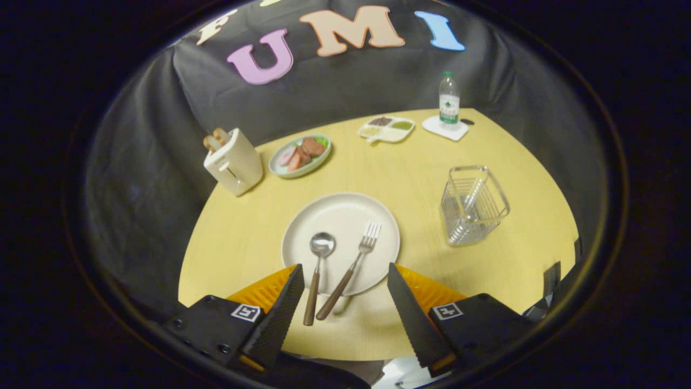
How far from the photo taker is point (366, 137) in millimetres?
521

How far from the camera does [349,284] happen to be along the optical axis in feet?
0.785

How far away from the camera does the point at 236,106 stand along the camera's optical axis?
21.59 inches

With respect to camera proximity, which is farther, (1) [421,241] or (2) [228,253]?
(2) [228,253]

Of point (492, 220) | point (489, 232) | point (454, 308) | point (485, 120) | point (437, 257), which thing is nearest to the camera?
point (454, 308)

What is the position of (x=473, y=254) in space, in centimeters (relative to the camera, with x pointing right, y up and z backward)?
(20.7, -10.1, -22.7)

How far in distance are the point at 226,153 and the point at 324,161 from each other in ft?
0.942

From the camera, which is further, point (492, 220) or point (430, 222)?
point (430, 222)

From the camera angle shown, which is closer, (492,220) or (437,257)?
(492,220)

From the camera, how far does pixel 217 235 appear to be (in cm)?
38.5

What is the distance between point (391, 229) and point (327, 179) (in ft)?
0.728

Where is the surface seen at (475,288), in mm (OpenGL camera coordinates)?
(198, -155, -188)

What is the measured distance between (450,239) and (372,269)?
0.138m

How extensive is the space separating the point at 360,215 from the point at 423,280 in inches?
8.78

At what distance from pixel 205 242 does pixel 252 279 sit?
25.5 cm

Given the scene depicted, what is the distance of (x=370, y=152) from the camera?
47.4 centimetres

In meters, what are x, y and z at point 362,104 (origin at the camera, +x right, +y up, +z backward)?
(0.054, 0.443, -0.599)

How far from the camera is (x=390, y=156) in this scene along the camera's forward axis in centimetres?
44.5

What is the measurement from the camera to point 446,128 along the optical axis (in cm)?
45.5

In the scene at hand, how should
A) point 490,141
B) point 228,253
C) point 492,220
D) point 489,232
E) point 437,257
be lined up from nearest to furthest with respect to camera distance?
point 492,220, point 489,232, point 437,257, point 228,253, point 490,141

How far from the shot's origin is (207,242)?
0.376m

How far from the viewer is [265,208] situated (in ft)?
1.343

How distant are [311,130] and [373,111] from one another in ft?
0.895
